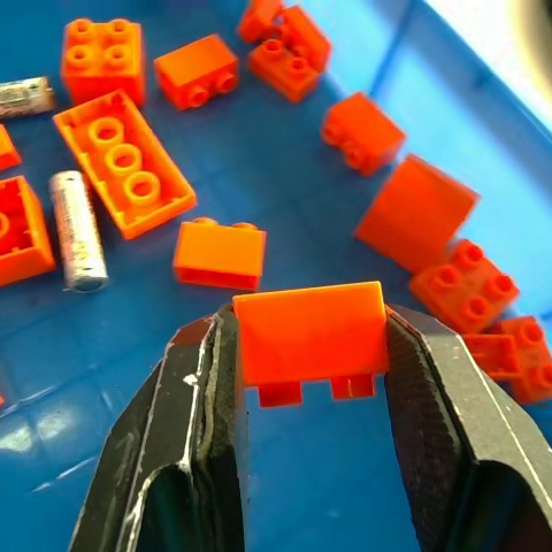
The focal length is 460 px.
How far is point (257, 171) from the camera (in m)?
0.191
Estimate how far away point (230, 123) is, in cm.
19.9
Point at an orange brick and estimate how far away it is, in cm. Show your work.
Pixel: (309, 332)
Edges: (308, 289), (317, 380)
Span in pixels = √((317 - 308)² + (380 - 289)²) = 91 px
Actual span ≈ 1.8 cm
Distance = focal length · actual span / span in pixels = 460 · 1.8 / 91 = 9.1 cm
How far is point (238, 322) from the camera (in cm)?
9.1
